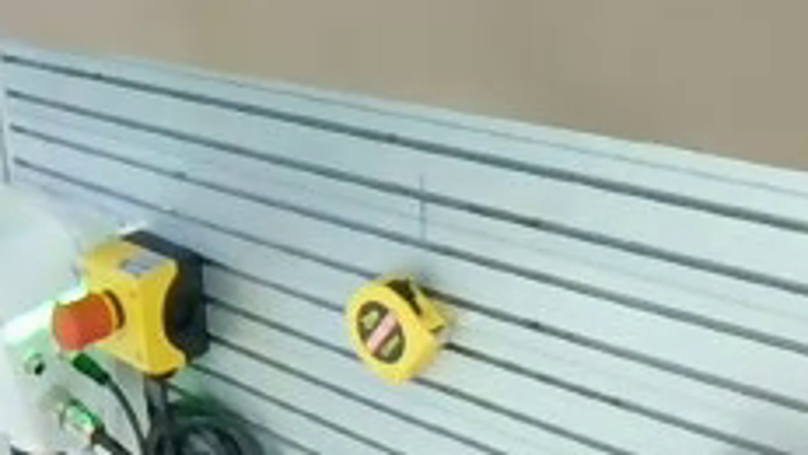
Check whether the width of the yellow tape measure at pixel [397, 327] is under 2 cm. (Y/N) N
